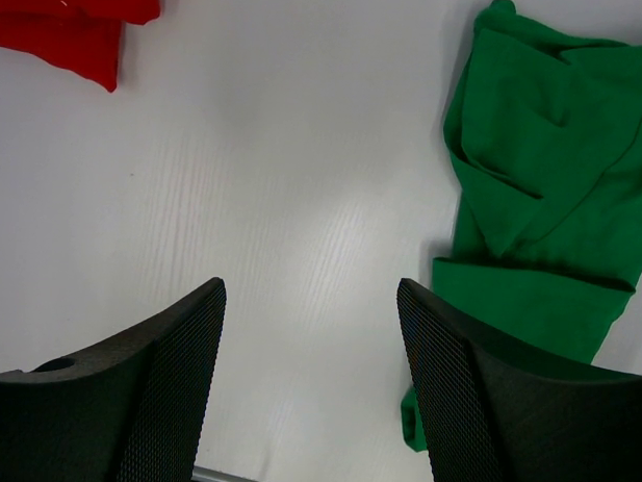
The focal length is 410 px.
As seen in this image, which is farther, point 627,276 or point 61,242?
point 61,242

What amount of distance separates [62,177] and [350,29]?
0.267m

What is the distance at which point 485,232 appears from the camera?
0.323 meters

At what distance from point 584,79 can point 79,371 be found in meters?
0.346

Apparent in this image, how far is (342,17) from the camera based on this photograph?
0.986ft

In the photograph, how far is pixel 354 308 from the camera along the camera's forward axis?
370 millimetres

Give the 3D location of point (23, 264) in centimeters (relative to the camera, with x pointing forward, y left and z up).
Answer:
(37.0, 27.4, -2.2)

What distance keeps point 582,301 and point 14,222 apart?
49.3 cm

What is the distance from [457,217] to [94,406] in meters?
0.318

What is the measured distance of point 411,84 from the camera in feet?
1.024

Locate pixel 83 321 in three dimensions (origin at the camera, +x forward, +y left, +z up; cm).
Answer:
(38.5, 22.6, -7.6)

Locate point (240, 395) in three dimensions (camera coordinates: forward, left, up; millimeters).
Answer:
(402, 79, -152)

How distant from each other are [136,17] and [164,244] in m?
0.177

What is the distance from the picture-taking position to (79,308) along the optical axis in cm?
38.1

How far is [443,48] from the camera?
0.996ft

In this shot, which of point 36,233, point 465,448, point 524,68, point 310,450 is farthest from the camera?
point 310,450

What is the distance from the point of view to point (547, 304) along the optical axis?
338 mm

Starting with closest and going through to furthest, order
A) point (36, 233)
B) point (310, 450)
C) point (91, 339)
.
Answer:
point (36, 233) < point (91, 339) < point (310, 450)

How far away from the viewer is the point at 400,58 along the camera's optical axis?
30.7 cm

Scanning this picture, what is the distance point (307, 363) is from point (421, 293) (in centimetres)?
28.2

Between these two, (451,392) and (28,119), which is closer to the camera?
(451,392)

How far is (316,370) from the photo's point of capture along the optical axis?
0.390 meters

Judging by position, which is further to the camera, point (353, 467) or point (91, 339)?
point (353, 467)
